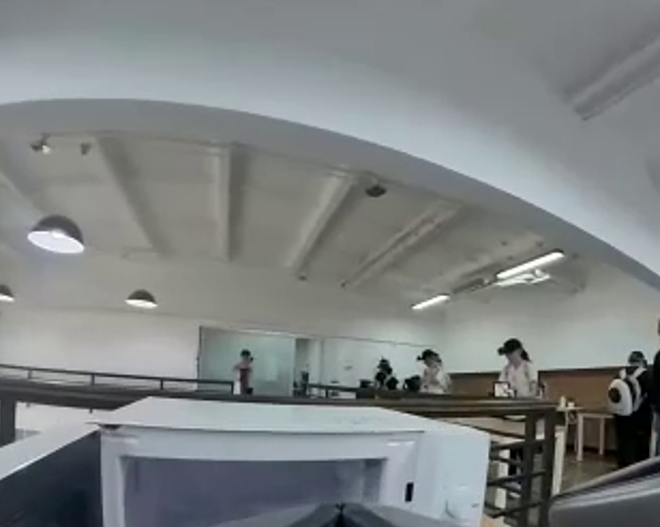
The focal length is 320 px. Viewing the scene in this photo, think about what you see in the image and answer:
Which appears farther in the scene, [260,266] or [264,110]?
[260,266]

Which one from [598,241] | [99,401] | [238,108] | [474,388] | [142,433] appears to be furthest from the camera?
[474,388]

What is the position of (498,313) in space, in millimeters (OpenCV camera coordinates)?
(2873, 754, 5098)

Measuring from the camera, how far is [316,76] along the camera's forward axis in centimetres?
157.3

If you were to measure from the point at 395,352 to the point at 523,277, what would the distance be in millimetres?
2311

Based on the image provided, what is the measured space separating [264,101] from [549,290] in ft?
17.58

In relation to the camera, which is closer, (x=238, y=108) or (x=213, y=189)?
(x=238, y=108)

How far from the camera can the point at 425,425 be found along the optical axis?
13.98 inches

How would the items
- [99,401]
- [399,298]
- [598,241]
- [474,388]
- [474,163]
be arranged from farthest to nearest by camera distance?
[399,298]
[474,388]
[598,241]
[474,163]
[99,401]

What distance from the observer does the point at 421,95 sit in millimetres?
1781

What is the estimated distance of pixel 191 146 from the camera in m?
3.48

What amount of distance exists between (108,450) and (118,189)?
4.32m

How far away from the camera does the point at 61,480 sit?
0.14 m

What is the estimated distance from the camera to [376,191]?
3.13 metres

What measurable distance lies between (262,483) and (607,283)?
17.854 feet

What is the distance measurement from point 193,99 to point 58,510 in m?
1.52

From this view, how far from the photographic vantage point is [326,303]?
539.8cm

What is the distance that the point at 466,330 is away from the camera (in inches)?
202.18

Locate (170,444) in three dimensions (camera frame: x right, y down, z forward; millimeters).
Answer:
(-147, 156, 241)

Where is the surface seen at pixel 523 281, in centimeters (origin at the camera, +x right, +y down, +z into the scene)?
(290.8, 15.7, 446.9)

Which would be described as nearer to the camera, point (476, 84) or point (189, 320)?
point (476, 84)

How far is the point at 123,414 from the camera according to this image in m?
0.28

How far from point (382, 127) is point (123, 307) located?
476.5 centimetres
